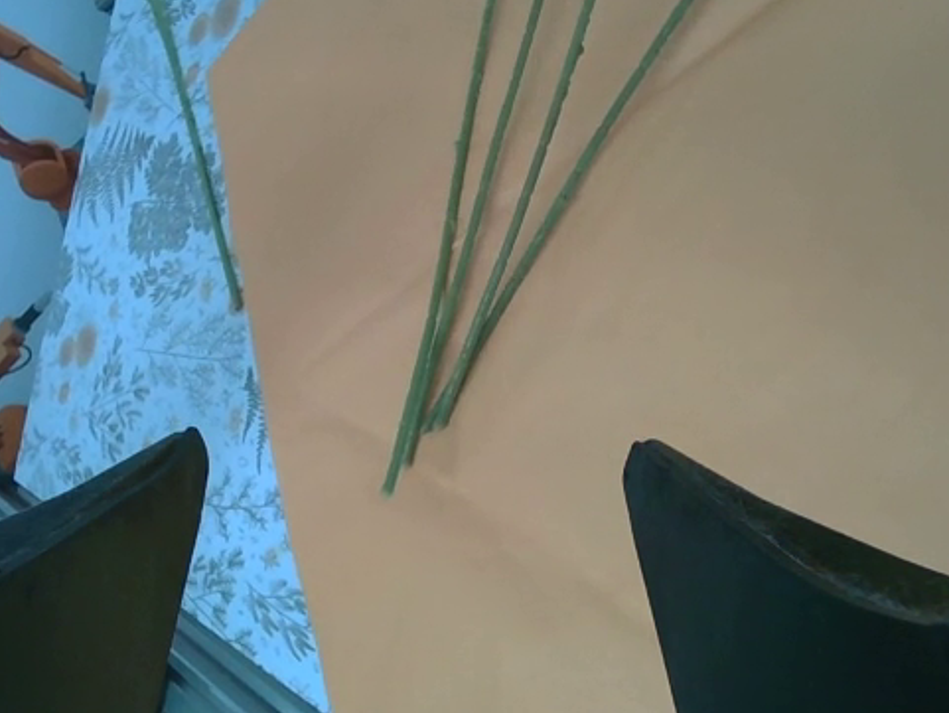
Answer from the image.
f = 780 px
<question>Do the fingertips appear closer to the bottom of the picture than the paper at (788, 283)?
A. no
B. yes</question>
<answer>B.</answer>
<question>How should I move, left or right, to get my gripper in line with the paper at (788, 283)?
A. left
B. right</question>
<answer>B.</answer>
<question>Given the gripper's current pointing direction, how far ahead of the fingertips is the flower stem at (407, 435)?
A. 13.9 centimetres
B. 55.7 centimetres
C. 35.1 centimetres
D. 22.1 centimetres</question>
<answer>A.</answer>
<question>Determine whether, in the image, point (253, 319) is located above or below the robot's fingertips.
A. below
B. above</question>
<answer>B.</answer>
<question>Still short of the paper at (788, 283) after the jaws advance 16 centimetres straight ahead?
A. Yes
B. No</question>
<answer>B.</answer>
